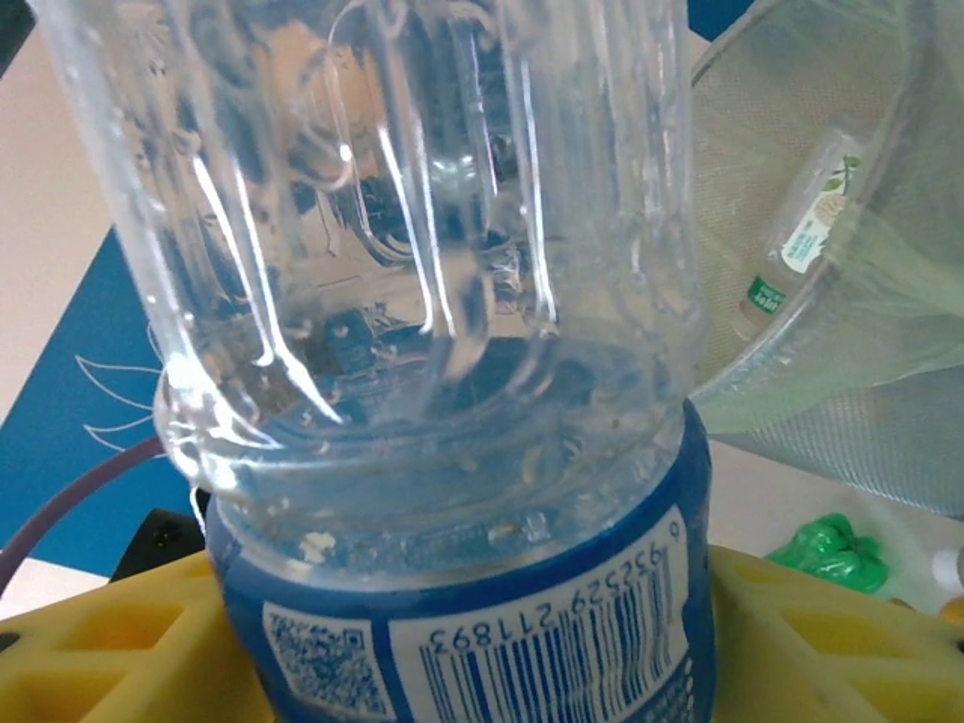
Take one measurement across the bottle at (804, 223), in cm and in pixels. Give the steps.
Real span ≈ 16.0 cm
Edge pixels: (744, 337), (853, 131)
Apparent span = √((853 - 744)² + (337 - 131)²) = 233 px
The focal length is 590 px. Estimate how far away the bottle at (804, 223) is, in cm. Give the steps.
Distance = focal length · real span / apparent span = 590 · 16.0 / 233 = 40.5 cm
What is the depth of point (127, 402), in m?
0.711
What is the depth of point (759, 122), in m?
0.403
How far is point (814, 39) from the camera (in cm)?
33.8
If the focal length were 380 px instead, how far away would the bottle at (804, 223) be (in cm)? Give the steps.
Distance = focal length · real span / apparent span = 380 · 16.0 / 233 = 26.1 cm
